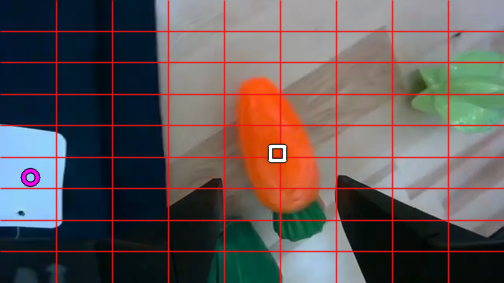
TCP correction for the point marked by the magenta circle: 0.115m to the left, 0.000m up
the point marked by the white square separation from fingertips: 0.020m
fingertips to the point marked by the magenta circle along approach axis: 0.009m
